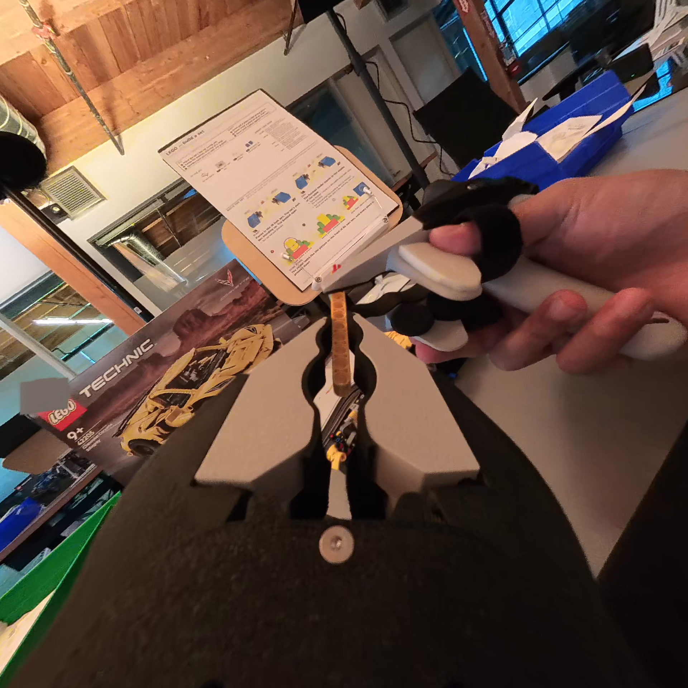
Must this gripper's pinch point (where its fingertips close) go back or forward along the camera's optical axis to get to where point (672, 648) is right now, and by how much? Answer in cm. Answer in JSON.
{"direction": "back", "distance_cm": 6.0}

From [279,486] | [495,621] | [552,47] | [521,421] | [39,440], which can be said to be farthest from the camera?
[552,47]

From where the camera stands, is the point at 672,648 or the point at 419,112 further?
the point at 419,112

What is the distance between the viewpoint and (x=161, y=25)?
290.4 cm

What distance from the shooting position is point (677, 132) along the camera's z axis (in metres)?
0.38

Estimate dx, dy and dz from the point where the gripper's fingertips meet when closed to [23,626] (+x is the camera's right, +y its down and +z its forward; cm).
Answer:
(-40.6, 37.2, 21.3)

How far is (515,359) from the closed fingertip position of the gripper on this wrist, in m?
0.10

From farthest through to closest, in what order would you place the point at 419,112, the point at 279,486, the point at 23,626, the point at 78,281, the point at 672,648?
the point at 78,281
the point at 419,112
the point at 23,626
the point at 672,648
the point at 279,486

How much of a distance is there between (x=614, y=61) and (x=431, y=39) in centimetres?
549.8

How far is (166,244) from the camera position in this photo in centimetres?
377.6

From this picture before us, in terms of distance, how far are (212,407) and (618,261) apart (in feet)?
0.62

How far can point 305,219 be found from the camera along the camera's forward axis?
0.59 m

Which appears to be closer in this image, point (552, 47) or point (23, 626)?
point (23, 626)

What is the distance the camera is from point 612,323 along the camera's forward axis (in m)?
0.12

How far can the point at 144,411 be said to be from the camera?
0.46m

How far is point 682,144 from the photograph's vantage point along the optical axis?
352 mm

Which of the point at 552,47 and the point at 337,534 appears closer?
the point at 337,534

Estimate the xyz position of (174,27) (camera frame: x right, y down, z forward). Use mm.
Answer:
(-1764, -3287, 3001)

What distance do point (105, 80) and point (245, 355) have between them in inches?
170.48

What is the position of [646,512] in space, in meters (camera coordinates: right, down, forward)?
(0.131, 0.073, 0.125)

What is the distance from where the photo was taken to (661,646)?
0.10 meters

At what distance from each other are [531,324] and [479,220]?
0.06 meters

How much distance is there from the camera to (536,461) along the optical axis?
183mm

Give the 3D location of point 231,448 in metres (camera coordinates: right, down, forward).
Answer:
(-0.028, 0.025, 0.071)

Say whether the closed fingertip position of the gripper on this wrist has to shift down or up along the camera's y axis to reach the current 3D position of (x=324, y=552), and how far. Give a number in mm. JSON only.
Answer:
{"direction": "down", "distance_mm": 50}

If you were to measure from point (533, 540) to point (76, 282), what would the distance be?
290.2cm

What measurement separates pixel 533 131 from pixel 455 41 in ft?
20.33
